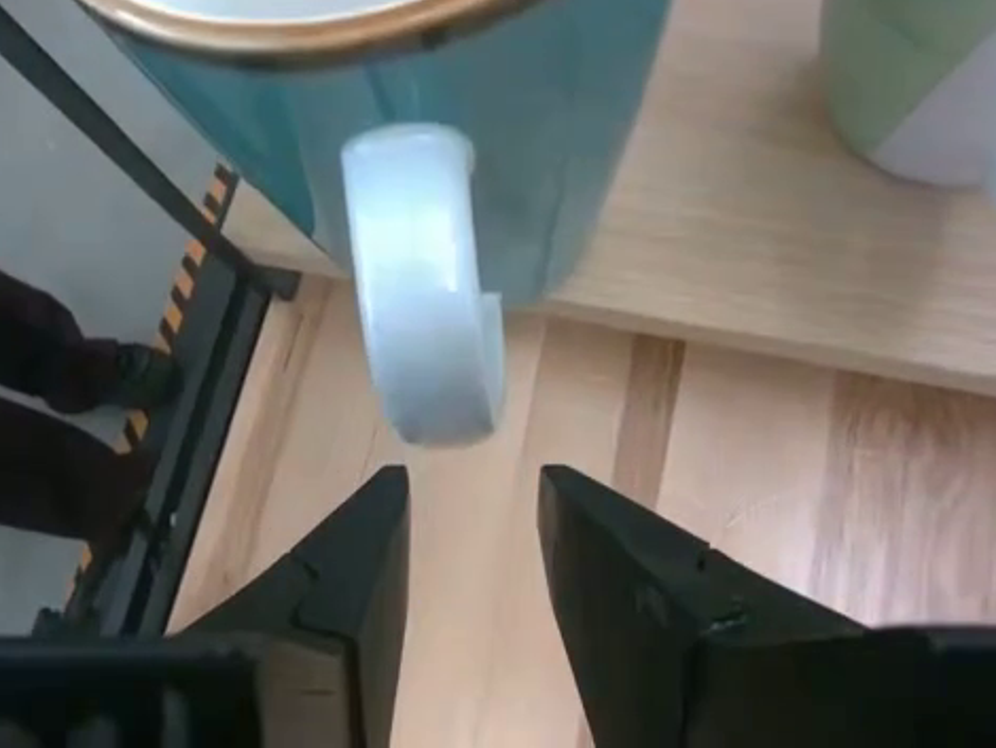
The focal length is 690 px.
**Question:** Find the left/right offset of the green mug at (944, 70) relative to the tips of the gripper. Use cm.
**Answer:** 9.1cm right

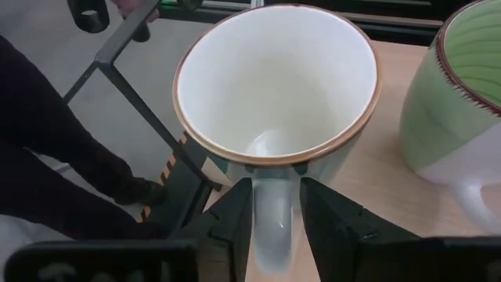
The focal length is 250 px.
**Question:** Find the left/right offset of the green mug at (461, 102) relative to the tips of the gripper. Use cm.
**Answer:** 8.6cm right

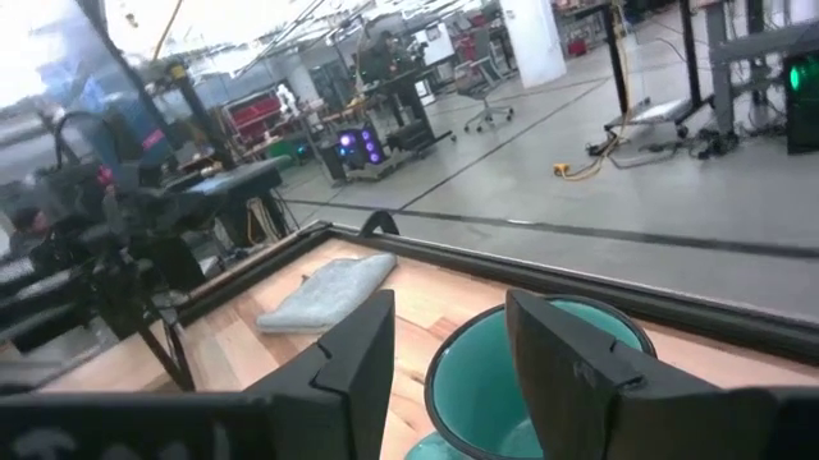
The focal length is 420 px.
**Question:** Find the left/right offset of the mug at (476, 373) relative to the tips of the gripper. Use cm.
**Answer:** 2.9cm right

